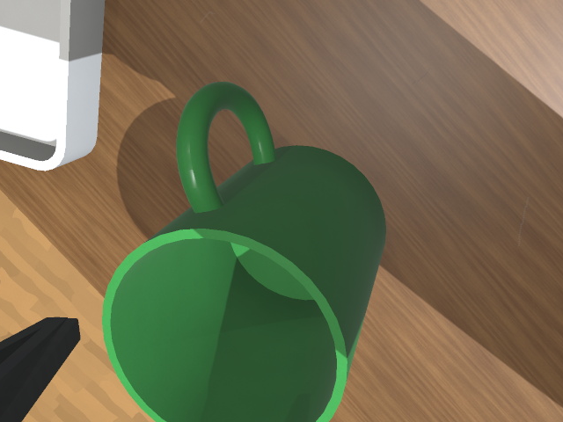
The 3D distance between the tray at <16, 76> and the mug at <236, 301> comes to 6.2 in.
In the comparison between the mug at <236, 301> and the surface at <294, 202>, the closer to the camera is the surface at <294, 202>.
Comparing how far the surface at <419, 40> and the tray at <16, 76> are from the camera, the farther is the tray at <16, 76>.
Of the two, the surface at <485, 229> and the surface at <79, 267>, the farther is the surface at <79, 267>.
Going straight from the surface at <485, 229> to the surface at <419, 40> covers 3.4 in.
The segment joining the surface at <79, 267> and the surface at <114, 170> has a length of 2.5 in.
